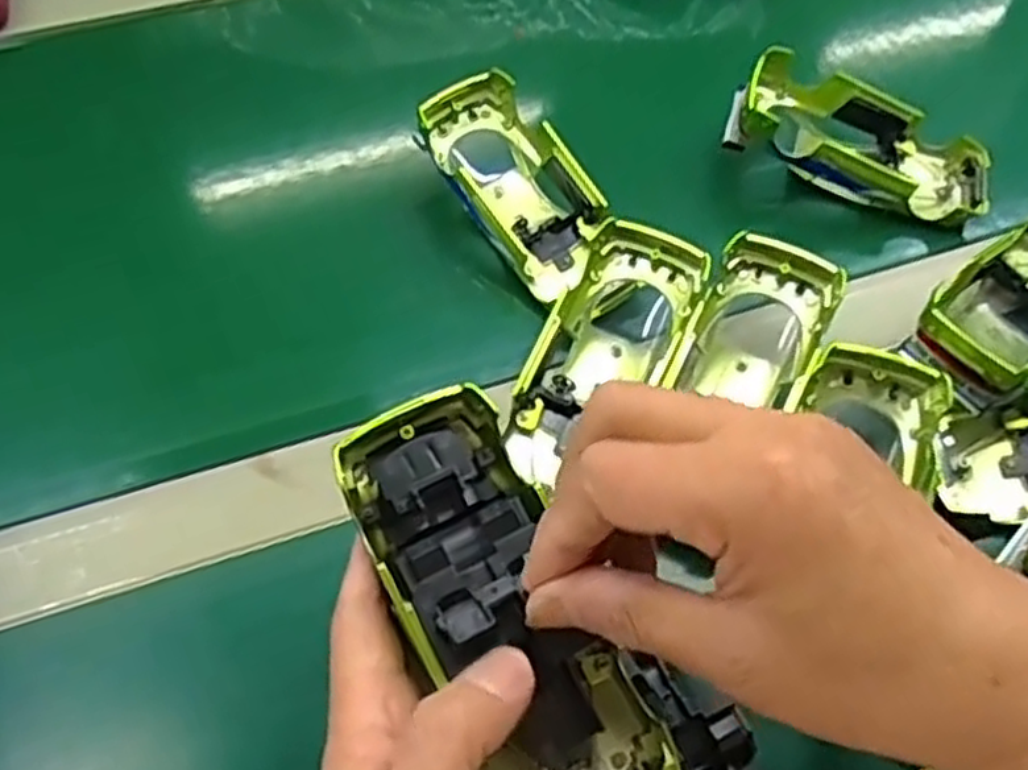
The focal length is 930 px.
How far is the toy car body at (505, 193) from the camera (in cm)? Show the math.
Opposite edges: (437, 92), (578, 282)
Real size: about 11.5 cm
Size in pixels = sqrt((578 - 437)^2 + (282 - 92)^2) = 237 px
Distance = focal length * real size / size in pixels = 930 * 11.5 / 237 = 45.1 cm
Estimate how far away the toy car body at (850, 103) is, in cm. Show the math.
Opposite edges: (736, 91), (989, 203)
Real size: about 14.1 cm
Size in pixels = sqrt((989 - 736)^2 + (203 - 91)^2) = 277 px
Distance = focal length * real size / size in pixels = 930 * 14.1 / 277 = 47.3 cm
